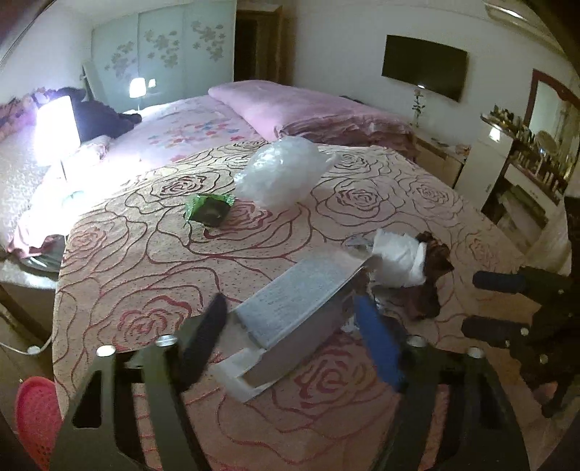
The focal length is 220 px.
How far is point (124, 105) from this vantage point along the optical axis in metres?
2.05

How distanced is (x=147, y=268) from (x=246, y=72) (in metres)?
4.22

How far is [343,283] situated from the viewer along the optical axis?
0.12 metres

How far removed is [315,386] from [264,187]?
15.6 centimetres

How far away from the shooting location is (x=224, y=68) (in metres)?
2.52

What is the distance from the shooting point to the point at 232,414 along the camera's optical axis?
0.317ft

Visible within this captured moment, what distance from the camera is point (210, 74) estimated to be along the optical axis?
2.48 metres

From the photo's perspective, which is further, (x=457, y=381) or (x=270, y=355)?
(x=270, y=355)

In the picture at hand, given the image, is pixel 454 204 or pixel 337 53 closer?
pixel 454 204

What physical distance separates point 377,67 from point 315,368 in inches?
105.83

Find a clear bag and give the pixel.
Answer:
(282, 174)

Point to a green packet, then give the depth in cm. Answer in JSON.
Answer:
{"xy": [208, 210], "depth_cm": 18.6}

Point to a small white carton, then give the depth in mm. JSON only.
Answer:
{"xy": [290, 318], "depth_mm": 110}

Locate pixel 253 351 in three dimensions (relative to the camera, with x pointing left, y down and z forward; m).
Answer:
(0.018, 0.055, 0.102)

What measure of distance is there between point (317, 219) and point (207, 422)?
200 mm

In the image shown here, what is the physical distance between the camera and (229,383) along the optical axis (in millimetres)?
110

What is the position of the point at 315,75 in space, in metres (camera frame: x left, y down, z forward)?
(-0.368, -2.359, 2.541)

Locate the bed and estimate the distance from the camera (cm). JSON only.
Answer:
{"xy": [144, 290], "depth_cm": 14.6}

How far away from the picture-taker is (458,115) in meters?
1.27

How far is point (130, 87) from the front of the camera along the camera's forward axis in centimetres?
132.2

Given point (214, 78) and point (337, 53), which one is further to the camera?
point (214, 78)
